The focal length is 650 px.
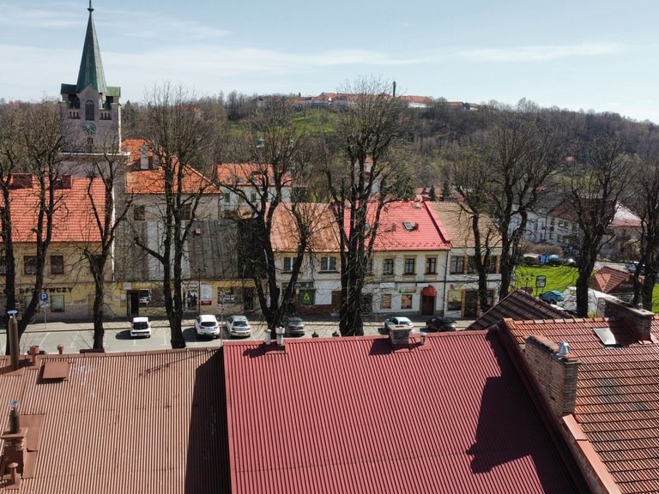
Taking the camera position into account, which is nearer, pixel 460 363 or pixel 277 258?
pixel 460 363

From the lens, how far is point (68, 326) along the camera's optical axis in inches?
1478

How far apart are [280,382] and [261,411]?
96 cm

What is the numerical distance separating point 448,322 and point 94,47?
1085 inches

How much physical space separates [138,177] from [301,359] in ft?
96.9

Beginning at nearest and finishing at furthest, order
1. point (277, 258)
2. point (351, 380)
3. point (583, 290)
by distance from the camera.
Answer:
point (351, 380) → point (583, 290) → point (277, 258)

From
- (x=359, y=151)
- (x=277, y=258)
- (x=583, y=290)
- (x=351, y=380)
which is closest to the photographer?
(x=351, y=380)

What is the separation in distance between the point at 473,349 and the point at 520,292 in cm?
646

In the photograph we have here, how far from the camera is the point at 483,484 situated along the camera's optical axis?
12927 mm

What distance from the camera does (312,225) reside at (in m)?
35.1

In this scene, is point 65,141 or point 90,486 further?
point 65,141

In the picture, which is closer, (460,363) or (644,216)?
(460,363)

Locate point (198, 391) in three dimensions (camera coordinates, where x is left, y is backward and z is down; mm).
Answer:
(3008, -14869, 3323)

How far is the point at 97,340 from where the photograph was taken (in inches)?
1089

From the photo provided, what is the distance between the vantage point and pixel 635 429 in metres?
14.0

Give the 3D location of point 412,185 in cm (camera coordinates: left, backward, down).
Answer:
(-592, -4660, -439)

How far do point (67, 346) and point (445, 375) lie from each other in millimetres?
25013

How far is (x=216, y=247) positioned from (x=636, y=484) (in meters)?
32.8

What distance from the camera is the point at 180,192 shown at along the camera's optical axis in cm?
2765

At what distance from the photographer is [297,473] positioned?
12747 millimetres

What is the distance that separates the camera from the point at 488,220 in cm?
4147

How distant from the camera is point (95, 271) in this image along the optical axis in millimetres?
28196

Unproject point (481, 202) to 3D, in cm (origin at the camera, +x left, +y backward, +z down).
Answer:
(-923, -3958, -268)
